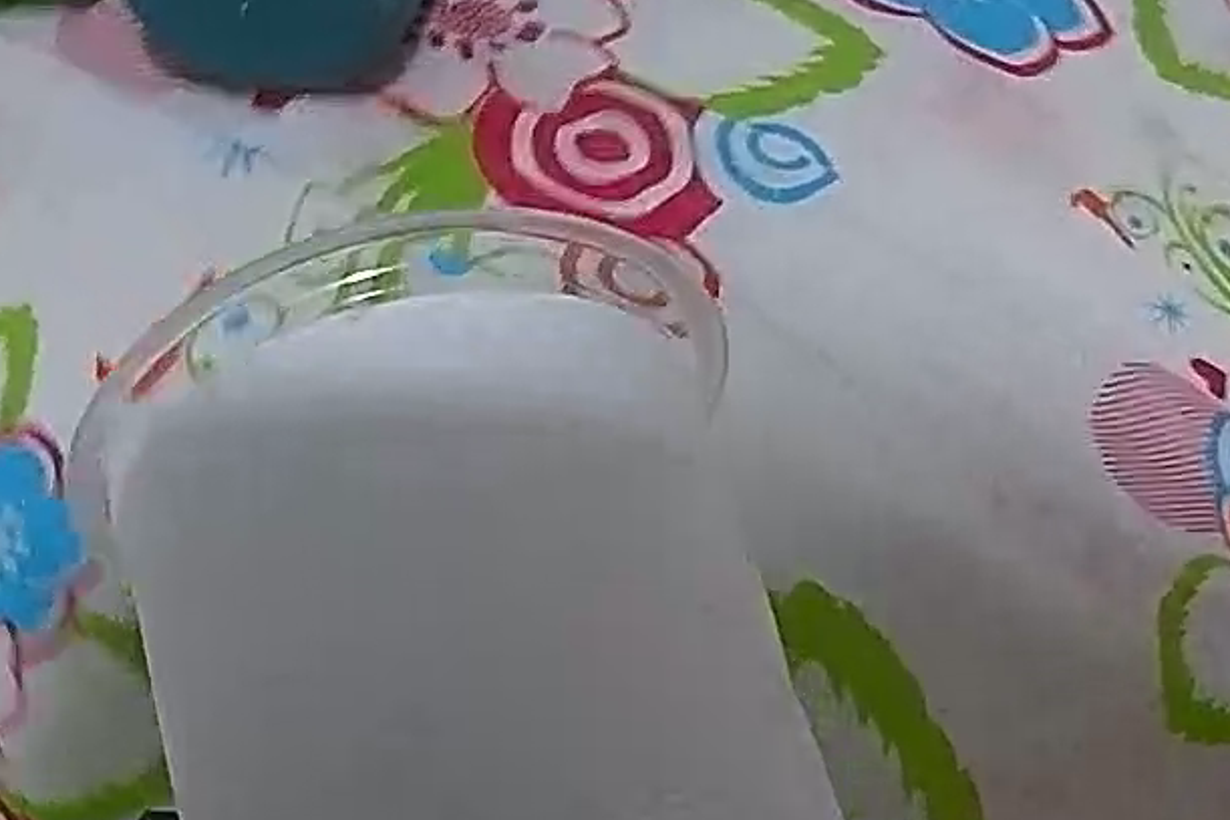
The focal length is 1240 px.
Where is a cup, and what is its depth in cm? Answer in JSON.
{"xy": [488, 728], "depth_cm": 10.0}
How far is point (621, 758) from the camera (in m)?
0.099
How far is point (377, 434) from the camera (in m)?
0.112
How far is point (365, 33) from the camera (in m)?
0.235
